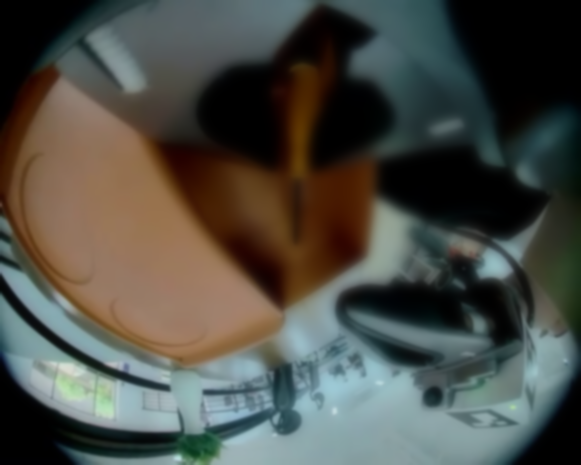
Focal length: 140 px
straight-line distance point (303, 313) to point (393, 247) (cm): 247.7
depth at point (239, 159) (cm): 7.6
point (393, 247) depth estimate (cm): 209.1
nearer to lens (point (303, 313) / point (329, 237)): point (329, 237)
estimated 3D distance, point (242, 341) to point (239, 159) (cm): 15.5
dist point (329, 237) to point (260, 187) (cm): 10.8
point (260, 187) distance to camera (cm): 11.3
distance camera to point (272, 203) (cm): 12.5
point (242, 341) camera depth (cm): 11.0
